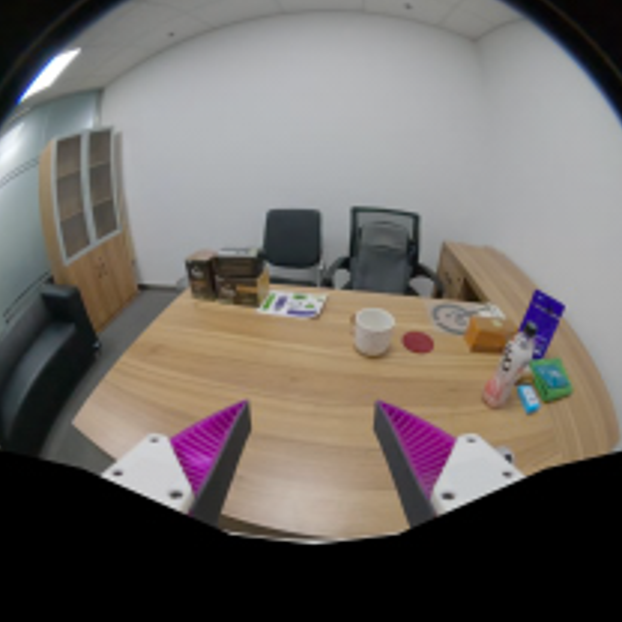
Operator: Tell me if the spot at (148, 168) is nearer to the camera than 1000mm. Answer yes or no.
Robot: No.
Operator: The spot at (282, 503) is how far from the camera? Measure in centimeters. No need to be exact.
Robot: 33cm.
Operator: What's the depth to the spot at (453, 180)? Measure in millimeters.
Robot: 1501mm.
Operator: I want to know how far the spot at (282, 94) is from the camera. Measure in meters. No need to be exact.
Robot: 1.34m.
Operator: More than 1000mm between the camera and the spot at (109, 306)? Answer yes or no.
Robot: Yes.
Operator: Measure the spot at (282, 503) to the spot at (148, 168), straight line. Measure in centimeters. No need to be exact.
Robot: 251cm.
